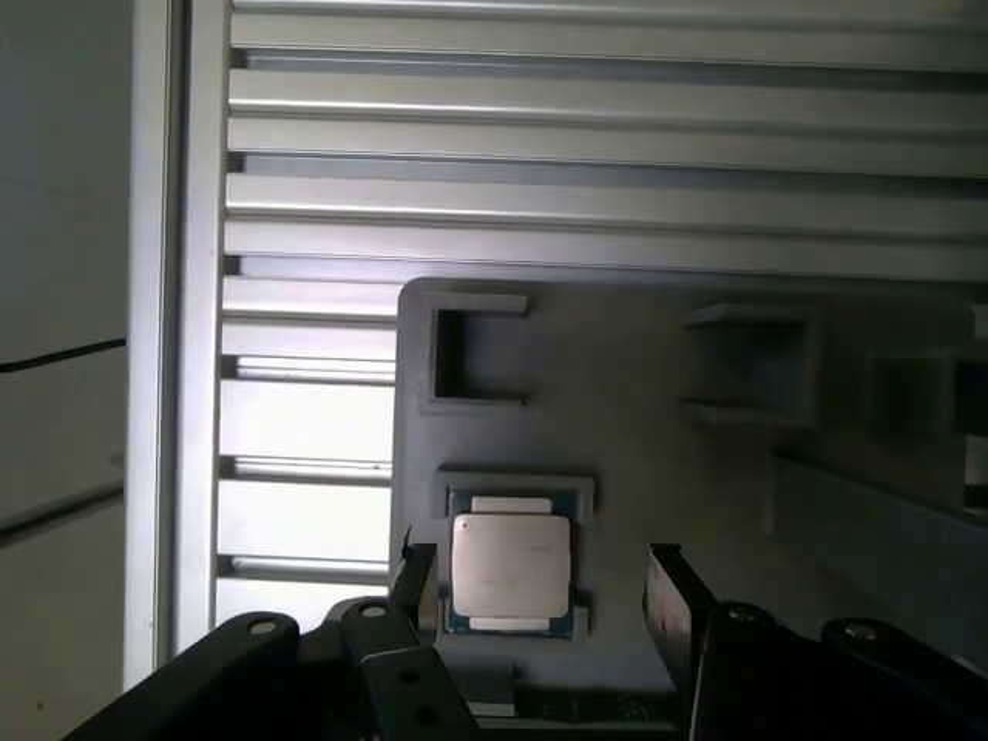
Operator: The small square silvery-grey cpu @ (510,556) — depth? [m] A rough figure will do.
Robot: 0.22 metres
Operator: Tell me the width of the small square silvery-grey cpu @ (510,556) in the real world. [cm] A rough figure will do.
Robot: 4 centimetres
